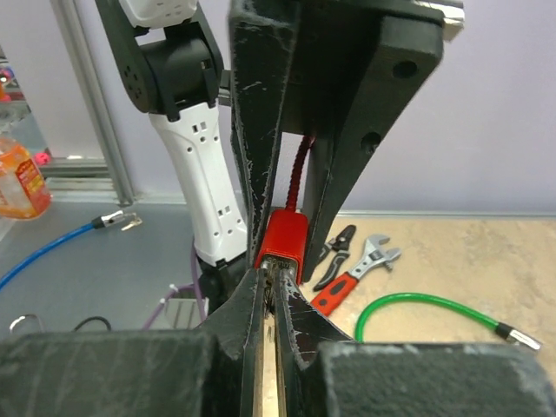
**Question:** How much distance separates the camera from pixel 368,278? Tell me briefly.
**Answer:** The camera sees pixel 368,278 at a depth of 649 millimetres.

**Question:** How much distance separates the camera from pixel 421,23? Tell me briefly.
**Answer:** The camera sees pixel 421,23 at a depth of 119 millimetres.

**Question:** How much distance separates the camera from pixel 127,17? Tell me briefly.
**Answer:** The camera sees pixel 127,17 at a depth of 340 millimetres.

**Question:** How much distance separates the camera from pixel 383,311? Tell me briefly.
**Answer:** The camera sees pixel 383,311 at a depth of 598 millimetres.

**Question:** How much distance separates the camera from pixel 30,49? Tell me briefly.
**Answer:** The camera sees pixel 30,49 at a depth of 805 millimetres.

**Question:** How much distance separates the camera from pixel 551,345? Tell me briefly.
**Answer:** The camera sees pixel 551,345 at a depth of 551 millimetres.

